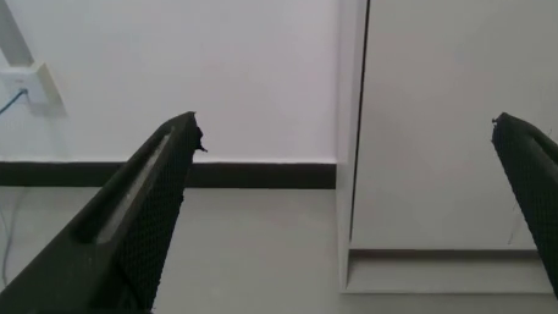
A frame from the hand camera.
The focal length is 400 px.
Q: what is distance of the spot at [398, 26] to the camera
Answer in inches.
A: 13.0 in
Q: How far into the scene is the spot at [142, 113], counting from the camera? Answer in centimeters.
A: 69.9 cm
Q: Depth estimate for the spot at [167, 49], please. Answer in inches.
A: 24.5 in
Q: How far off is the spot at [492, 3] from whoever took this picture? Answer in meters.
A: 0.313 m
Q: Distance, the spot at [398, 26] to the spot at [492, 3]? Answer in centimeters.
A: 8.0 cm
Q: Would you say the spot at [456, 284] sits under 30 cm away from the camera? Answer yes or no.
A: no
